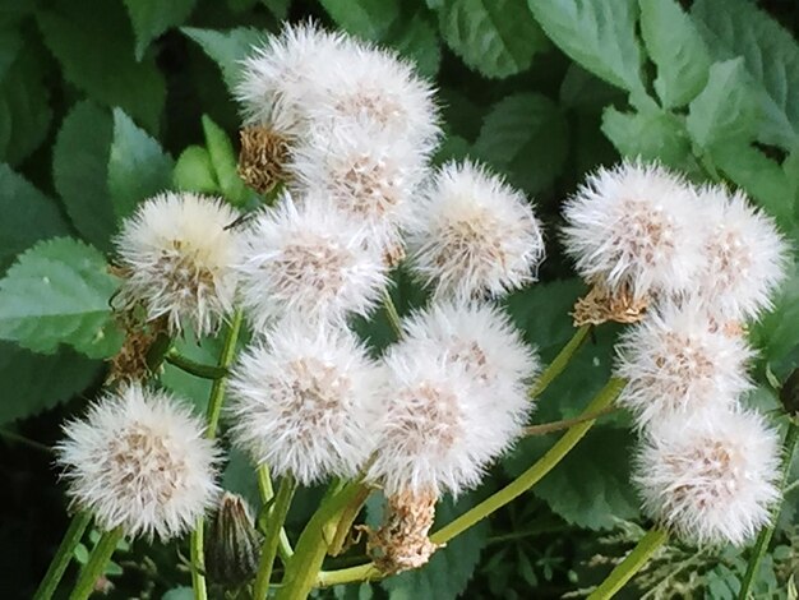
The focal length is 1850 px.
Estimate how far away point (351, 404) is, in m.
0.278
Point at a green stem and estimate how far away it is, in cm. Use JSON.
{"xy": [503, 493], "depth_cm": 30.1}
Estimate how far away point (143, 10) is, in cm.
39.3
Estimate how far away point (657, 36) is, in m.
0.371
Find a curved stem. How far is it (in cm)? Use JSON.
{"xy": [266, 499], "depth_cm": 31.4}
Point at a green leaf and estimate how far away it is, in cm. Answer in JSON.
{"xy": [86, 171], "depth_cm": 39.6}
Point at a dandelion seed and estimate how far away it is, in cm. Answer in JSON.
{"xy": [139, 464], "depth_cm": 29.4}
